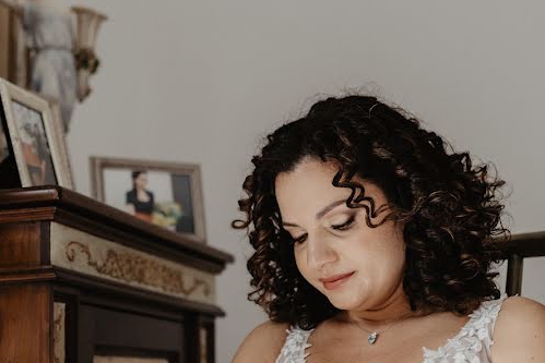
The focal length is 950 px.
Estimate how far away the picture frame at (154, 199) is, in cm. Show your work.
Edges: (91, 194), (204, 203)
Real size ≈ 26.7 cm
Size in pixels = sqrt((204 - 91)^2 + (203 - 194)^2) = 113 px
Depth = focal length * real size / size in pixels = 950 * 26.7 / 113 = 224.5 cm
